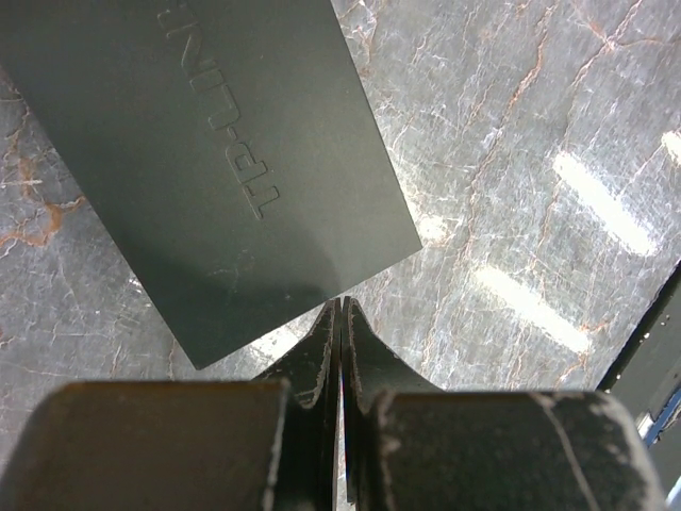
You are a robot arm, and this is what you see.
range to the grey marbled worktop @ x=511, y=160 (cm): 21
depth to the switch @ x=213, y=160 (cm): 14
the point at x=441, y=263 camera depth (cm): 21
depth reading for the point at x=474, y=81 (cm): 19
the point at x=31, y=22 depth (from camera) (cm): 12
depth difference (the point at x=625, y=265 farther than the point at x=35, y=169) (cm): 10
